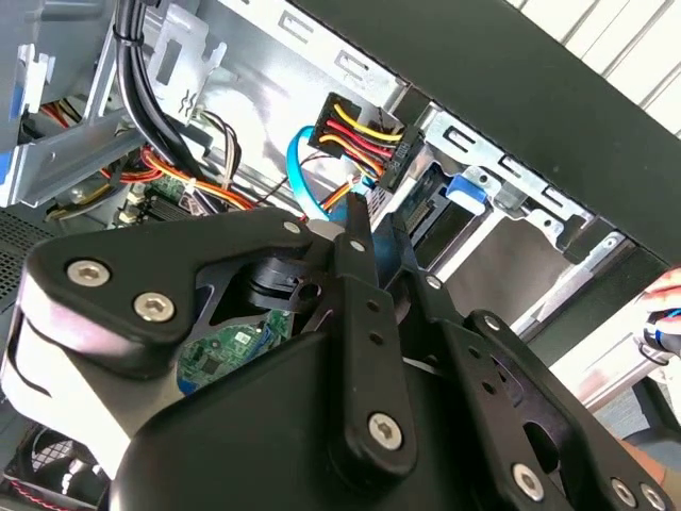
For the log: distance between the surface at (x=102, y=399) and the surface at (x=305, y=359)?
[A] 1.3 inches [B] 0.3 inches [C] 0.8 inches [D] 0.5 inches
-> [A] 1.3 inches
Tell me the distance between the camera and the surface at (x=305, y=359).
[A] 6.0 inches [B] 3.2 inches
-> [B] 3.2 inches
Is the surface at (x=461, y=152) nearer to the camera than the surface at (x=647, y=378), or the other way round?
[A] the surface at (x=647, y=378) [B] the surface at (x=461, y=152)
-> [B] the surface at (x=461, y=152)
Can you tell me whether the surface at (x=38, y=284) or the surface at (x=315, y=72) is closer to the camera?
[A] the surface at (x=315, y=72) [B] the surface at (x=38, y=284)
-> [B] the surface at (x=38, y=284)
